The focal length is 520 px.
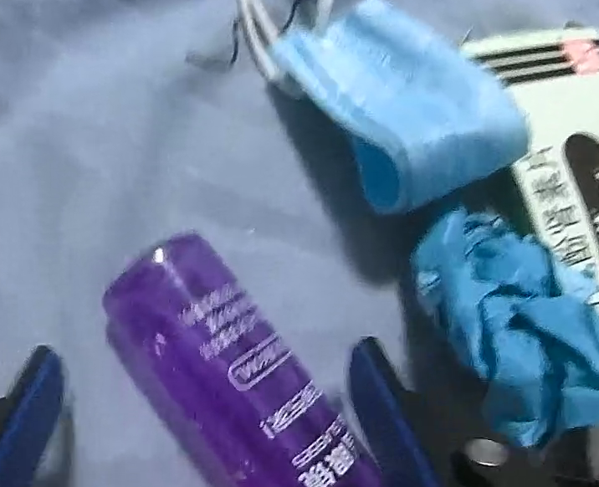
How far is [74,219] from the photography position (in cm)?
14.2

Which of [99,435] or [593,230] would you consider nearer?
[99,435]

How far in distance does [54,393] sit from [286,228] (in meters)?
0.082

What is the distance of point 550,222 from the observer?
0.150 m

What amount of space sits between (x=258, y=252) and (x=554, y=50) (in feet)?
0.443

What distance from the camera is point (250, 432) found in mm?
110

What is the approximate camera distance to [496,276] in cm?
13.9

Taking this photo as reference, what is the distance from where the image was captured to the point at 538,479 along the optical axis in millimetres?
74

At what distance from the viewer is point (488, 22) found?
194 millimetres

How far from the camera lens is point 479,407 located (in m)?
0.147

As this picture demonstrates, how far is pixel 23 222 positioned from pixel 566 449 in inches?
6.98

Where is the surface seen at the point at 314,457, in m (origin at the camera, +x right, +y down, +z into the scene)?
(0.005, 0.048, 0.110)

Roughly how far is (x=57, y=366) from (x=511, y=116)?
0.134 m

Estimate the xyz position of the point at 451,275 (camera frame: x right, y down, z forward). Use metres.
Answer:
(0.042, 0.009, 0.136)

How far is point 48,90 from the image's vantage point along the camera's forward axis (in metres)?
0.152

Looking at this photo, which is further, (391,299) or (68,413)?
(391,299)

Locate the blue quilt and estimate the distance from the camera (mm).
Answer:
(81, 105), 152 mm

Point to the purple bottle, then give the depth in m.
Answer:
(249, 407), 0.111 m

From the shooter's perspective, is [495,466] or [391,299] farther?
[391,299]
